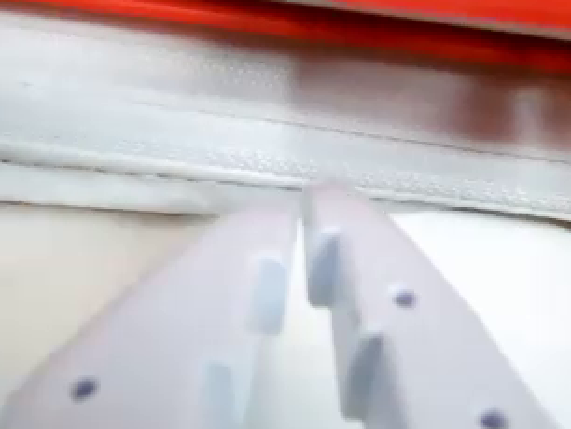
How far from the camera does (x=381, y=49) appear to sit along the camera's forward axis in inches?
3.21

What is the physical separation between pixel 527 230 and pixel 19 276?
0.074 metres

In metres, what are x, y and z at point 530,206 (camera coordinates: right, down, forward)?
(0.033, -0.001, 0.092)

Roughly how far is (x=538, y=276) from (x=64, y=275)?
0.224ft

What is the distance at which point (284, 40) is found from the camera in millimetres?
81

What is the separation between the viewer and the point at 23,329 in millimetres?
89

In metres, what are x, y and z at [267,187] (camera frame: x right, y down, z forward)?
(-0.002, -0.004, 0.087)

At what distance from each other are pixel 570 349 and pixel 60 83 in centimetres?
7.9

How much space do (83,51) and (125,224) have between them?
0.026m

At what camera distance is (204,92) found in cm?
8.1

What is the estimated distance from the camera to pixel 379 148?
8.6cm

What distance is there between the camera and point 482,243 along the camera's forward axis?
99 millimetres

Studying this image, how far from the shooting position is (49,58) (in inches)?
3.07

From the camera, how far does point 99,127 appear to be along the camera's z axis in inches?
3.20

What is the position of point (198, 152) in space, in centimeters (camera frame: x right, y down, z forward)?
(-1.1, -0.8, 8.4)

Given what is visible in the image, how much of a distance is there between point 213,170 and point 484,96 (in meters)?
0.037

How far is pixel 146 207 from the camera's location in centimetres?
8.9

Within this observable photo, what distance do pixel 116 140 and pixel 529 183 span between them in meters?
0.055
